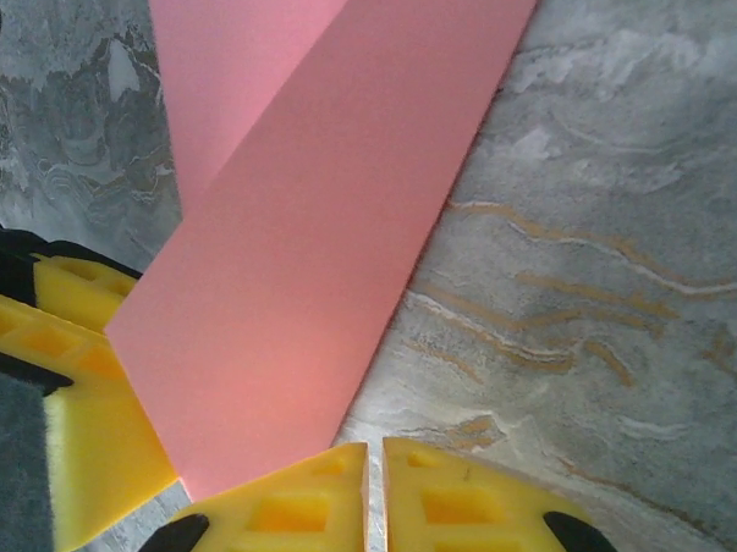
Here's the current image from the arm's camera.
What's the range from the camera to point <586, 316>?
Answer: Around 7.2 centimeters.
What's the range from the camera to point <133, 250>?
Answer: Around 17.2 centimeters.
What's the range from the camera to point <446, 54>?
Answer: Around 7.6 centimeters.
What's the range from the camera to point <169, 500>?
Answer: Around 19.6 centimeters.
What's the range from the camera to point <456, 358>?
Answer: Around 8.9 centimeters.
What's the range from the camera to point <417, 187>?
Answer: Around 8.5 centimeters.
